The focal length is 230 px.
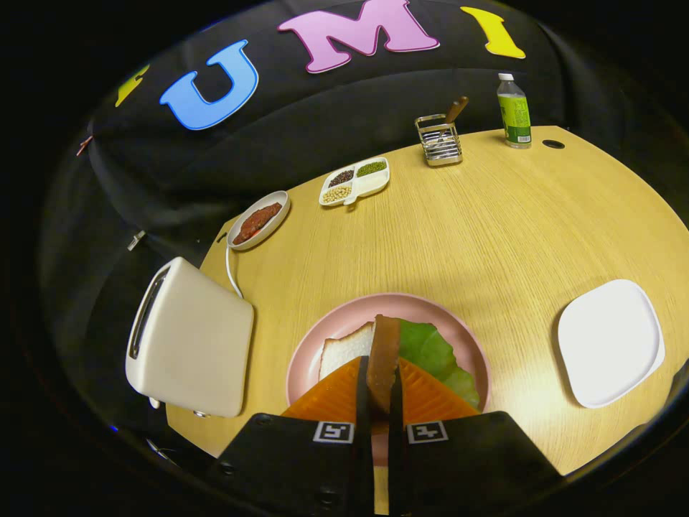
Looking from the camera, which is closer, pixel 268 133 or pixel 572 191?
pixel 572 191

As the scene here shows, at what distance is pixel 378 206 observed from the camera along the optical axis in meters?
0.40

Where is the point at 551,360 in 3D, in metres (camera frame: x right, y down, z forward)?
(0.186, 0.109, 0.132)

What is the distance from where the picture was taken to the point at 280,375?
0.856ft

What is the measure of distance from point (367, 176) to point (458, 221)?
23.9 centimetres

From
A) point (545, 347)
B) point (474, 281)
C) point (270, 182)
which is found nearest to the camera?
point (545, 347)

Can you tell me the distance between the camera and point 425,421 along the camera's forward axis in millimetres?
68

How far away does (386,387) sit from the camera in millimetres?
101

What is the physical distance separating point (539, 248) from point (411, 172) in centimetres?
30.8

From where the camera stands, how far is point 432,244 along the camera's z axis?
29.3 centimetres

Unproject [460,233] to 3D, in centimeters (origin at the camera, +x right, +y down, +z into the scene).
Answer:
(15.2, -3.9, 28.3)

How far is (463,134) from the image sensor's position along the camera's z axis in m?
0.48

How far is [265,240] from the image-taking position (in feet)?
1.65

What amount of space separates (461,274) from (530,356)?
132mm

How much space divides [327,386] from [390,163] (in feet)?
1.73

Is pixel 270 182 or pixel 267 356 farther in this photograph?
pixel 270 182

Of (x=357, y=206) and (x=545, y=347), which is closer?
(x=545, y=347)

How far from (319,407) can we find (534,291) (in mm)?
236

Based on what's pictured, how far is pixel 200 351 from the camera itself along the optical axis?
0.733 ft

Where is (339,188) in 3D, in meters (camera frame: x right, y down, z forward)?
(-0.015, -0.168, 0.476)

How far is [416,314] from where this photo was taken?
22.2 centimetres

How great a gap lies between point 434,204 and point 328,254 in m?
0.19

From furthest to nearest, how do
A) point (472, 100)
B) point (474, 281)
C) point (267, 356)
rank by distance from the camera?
point (472, 100) > point (267, 356) > point (474, 281)
